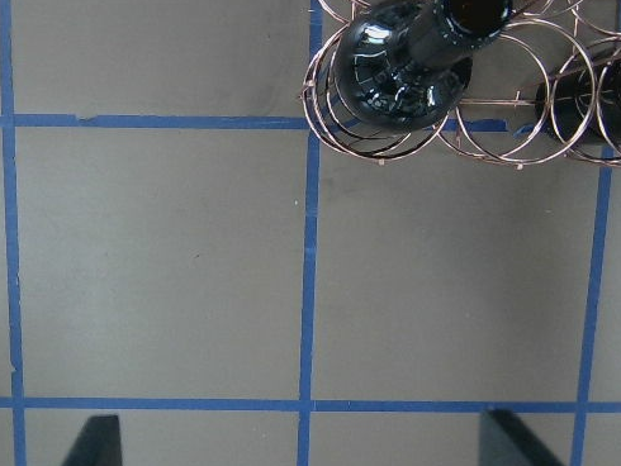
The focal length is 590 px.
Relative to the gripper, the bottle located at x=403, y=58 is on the right.
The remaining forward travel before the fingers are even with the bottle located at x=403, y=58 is 0.13 m.
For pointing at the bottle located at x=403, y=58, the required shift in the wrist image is up.
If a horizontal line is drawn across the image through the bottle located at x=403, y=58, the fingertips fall below it.
